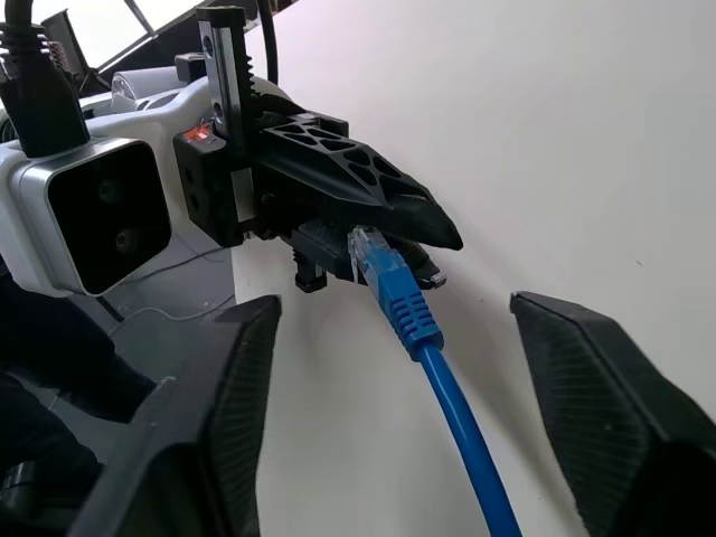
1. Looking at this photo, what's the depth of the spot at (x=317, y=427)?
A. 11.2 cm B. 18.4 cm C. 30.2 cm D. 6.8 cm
B. 18.4 cm
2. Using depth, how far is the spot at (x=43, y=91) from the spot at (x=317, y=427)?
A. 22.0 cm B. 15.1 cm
B. 15.1 cm
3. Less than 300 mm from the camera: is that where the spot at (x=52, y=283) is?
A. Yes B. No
A. Yes
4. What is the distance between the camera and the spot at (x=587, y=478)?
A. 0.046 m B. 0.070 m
B. 0.070 m
